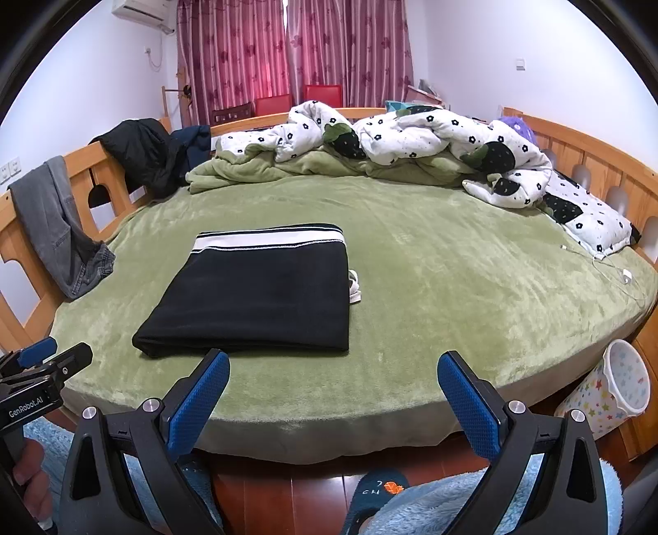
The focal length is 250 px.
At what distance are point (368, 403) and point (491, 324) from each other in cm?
22.6

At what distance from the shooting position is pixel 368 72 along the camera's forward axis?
191.0 centimetres

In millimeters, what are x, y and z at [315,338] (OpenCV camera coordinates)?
(-23, 74, 313)

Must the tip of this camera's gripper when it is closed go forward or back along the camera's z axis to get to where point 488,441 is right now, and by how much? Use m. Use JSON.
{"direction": "back", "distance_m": 0.072}

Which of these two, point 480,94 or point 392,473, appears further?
point 480,94

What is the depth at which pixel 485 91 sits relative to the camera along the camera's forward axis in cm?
124.8

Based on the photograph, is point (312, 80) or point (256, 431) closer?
point (256, 431)

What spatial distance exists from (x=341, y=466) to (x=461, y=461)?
28.5 centimetres

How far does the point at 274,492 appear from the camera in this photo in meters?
0.42

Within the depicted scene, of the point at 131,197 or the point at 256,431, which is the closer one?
the point at 256,431

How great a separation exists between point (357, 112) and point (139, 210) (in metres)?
1.11

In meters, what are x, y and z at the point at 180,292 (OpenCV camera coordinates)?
(-0.259, 0.022, 0.374)

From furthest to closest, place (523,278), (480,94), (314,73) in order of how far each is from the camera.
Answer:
(314,73) > (480,94) > (523,278)

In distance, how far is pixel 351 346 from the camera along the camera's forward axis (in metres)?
0.33

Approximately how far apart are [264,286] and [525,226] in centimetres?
73.8

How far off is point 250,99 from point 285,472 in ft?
9.14

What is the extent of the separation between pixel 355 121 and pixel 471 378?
4.180ft

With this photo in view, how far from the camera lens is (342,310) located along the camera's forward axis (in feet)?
1.12

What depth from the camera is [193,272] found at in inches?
16.30

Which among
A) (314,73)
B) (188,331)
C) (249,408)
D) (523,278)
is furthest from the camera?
(314,73)

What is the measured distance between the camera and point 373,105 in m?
2.16

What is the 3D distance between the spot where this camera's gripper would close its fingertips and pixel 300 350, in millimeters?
211

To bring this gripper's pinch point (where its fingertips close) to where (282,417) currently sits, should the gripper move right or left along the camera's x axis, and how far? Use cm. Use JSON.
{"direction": "left", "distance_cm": 6.2}

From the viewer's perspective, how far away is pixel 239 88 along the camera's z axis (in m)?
1.86

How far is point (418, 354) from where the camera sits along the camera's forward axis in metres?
0.32

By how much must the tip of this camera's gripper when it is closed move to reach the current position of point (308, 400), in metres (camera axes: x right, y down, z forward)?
(-0.031, 0.108, 0.148)

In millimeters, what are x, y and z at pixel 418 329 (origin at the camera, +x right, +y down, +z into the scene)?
(121, 71, 345)
